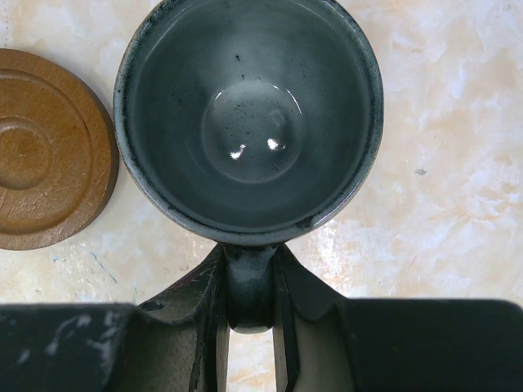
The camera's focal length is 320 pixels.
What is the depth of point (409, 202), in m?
0.196
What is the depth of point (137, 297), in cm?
19.7
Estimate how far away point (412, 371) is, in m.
0.030
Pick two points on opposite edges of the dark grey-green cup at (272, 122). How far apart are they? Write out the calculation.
Actual size ≈ 8.2 cm
Edge pixels: (115, 122), (382, 122)
Size in the image = 382 − 115 = 267 px
